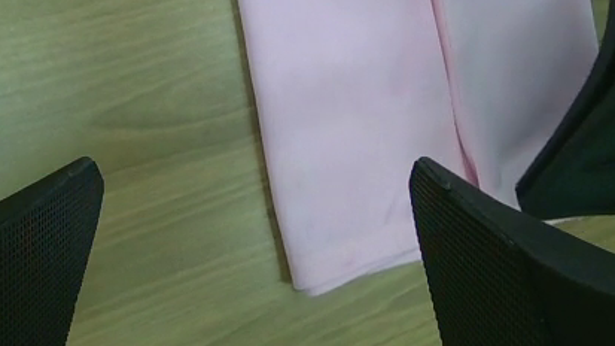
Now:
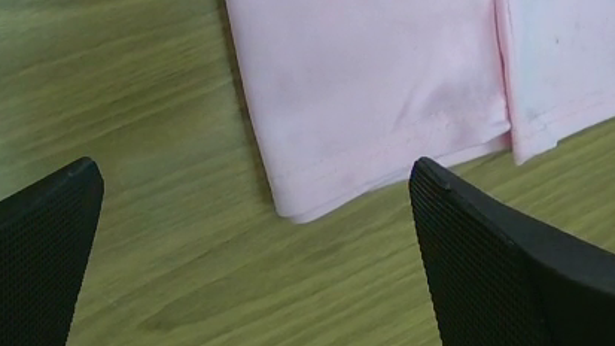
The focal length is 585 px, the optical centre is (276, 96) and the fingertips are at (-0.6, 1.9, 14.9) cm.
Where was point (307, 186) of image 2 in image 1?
[318, 265]
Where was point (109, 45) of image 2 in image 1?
[176, 156]
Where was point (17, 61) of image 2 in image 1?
[110, 165]
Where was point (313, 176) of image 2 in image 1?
[323, 257]
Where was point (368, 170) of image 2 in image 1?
[365, 255]
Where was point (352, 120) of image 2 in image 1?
[352, 215]
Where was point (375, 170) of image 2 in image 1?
[371, 255]
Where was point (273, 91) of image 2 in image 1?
[292, 187]
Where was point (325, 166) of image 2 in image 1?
[332, 249]
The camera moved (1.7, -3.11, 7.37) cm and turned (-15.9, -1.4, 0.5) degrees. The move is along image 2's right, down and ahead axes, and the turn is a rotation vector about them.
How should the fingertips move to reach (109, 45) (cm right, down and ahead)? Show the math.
In image 1: (176, 156)
Lens distortion: small
Without the rotation = (176, 156) rotated by (15.9, 1.4, -0.5) degrees = (190, -7)
Parallax in x = 190 - 109 = 81 px
Pixels from centre = 190 - 276 = -86 px
Depth = (focal length * move right - pixels from centre * move ahead) / parallax = (585 * 1.7 - (-86) * 7.37) / 81 = (994.5 - (-633.82)) / 81 = 1628.32 / 81 = 20.1 cm
Right of the camera = (x - centre x) * depth / focal length = (109 - 276) * 20.1 / 585 = -5.7 cm
Down from the camera = (y - centre y) * depth / focal length = (45 - 96) * 20.1 / 585 = -1.8 cm
From the fingertips = (right, down, depth) - fingertips = (-5.7, -1.8, 20.1) - (-0.6, 1.9, 14.9) = (-5.1, -3.7, 5.2) cm
If I closed now, would that point be between the fingertips? no
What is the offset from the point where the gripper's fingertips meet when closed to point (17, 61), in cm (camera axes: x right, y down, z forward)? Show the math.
In image 1: (110, 165)
Lens distortion: small
Without the rotation = (110, 165) rotated by (15.9, 1.4, -0.5) degrees = (124, 3)
Parallax in x = 124 - 17 = 107 px
Pixels from centre = 124 - 276 = -152 px
Depth = (focal length * move right - pixels from centre * move ahead) / parallax = (585 * 1.7 - (-152) * 7.37) / 107 = (994.5 - (-1120.24)) / 107 = 2114.74 / 107 = 19.8 cm
Right of the camera = (x - centre x) * depth / focal length = (17 - 276) * 19.8 / 585 = -8.8 cm
Down from the camera = (y - centre y) * depth / focal length = (61 - 96) * 19.8 / 585 = -1.2 cm
From the fingertips = (right, down, depth) - fingertips = (-8.8, -1.2, 19.8) - (-0.6, 1.9, 14.9) = (-8.2, -3.1, 4.9) cm
If I closed now, would that point be between the fingertips? no
